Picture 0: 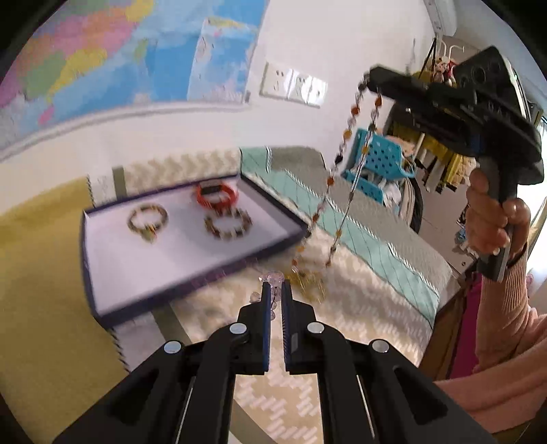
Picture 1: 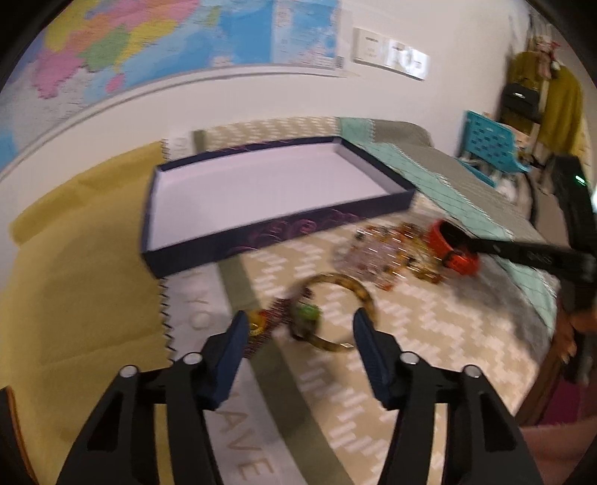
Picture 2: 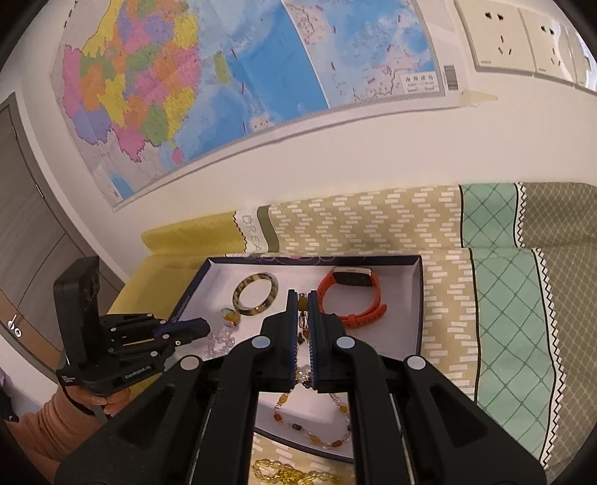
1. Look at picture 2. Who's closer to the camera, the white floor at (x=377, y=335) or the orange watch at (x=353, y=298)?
white floor
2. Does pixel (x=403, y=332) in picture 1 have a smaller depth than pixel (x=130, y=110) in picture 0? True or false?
true
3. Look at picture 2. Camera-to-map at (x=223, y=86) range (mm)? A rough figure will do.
238
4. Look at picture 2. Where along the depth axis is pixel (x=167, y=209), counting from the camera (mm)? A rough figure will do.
474
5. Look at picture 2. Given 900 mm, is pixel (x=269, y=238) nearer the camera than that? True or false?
true
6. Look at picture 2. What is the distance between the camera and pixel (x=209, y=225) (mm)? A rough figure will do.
418
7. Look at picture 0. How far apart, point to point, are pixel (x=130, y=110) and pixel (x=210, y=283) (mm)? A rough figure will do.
328
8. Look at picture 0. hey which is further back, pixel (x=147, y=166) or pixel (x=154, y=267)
pixel (x=147, y=166)
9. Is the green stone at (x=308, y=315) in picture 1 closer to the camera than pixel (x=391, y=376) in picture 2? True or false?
false
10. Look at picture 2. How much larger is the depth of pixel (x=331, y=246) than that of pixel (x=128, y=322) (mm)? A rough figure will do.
142
